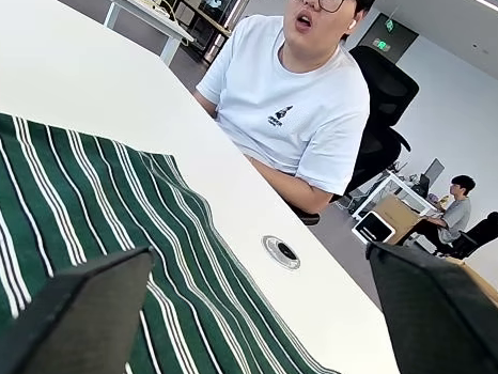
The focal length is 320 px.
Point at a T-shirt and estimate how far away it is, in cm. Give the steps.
Position in the image: (299, 122)
Endpoints: (213, 60), (361, 135)
Apparent span = sqrt((361 - 213)^2 + (135 - 60)^2) = 166 px
Real span ≈ 45.9 cm
Depth = focal length * real span / apparent span = 320 * 45.9 / 166 = 88.5 cm
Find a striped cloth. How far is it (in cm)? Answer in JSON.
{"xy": [33, 199], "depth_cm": 21.8}
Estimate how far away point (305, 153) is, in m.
0.845
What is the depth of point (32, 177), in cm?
23.4
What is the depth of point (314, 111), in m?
0.817
